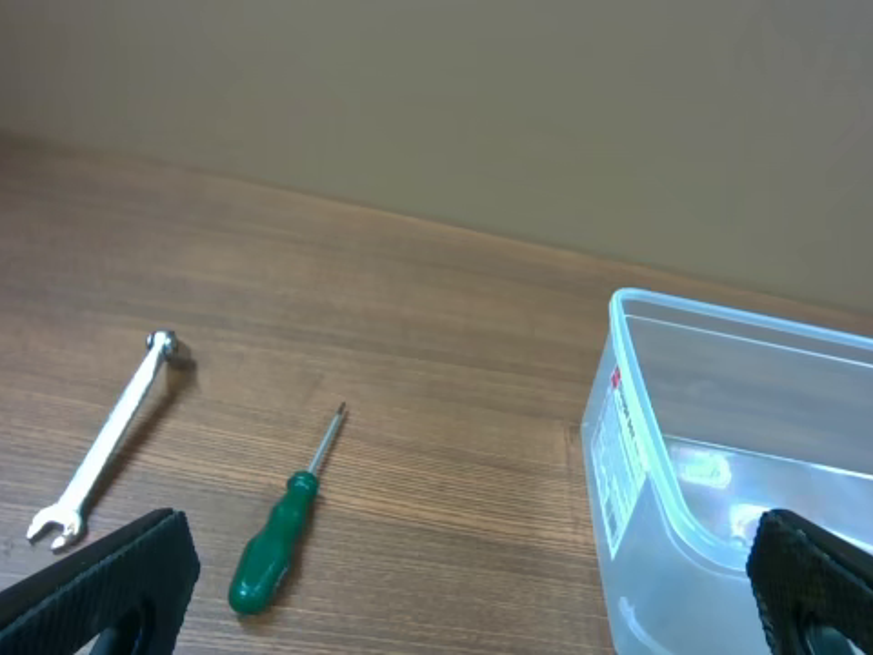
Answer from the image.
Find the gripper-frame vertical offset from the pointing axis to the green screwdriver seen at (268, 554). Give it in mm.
down 123 millimetres
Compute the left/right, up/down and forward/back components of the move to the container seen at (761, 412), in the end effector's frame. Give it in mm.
right 182 millimetres; down 141 millimetres; forward 245 millimetres
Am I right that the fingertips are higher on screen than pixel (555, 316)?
no
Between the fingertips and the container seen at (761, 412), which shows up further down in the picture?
the fingertips
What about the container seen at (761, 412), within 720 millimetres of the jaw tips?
yes
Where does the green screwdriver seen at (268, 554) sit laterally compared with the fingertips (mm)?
left 89 millimetres
